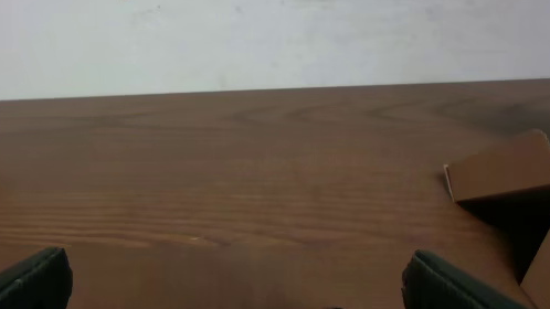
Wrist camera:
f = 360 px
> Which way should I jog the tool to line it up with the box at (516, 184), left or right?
right
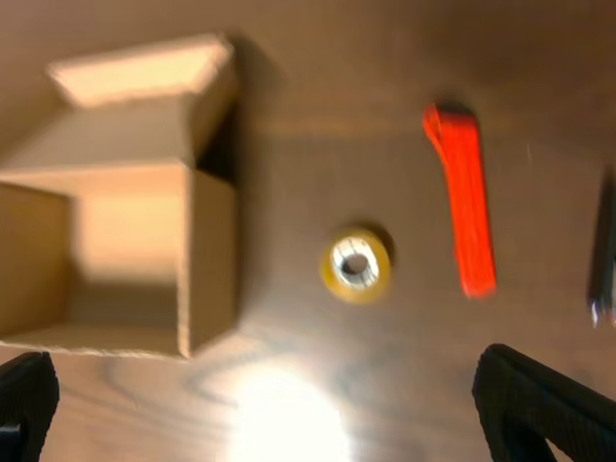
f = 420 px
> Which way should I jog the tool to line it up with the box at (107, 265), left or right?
left
